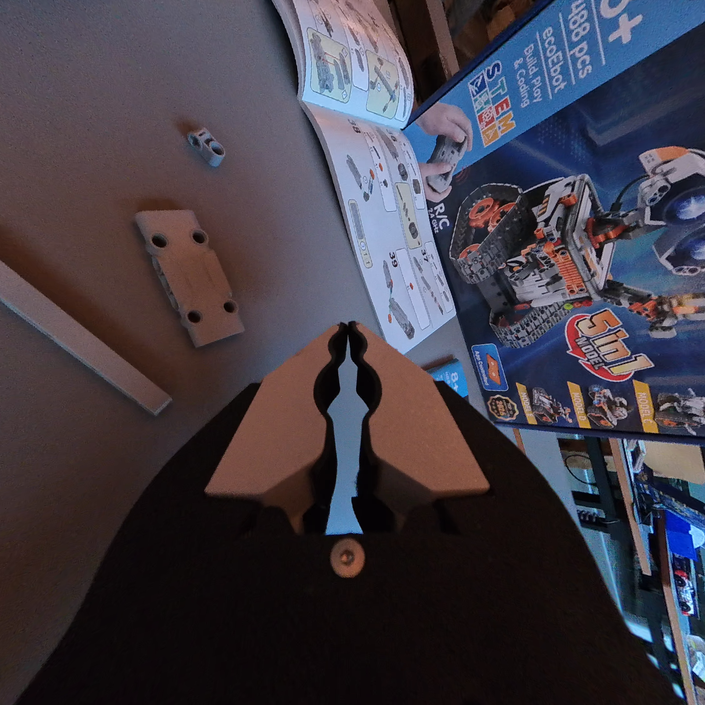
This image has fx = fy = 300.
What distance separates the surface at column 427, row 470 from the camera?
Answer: Estimated at 6.9 cm.
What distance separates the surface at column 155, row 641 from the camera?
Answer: Estimated at 4.2 cm.
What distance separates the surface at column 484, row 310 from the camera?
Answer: Estimated at 28.7 cm.
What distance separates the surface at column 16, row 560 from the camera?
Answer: Estimated at 8.7 cm.
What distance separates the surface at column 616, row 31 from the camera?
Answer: Estimated at 17.1 cm.
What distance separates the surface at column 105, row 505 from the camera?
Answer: Estimated at 10.2 cm.
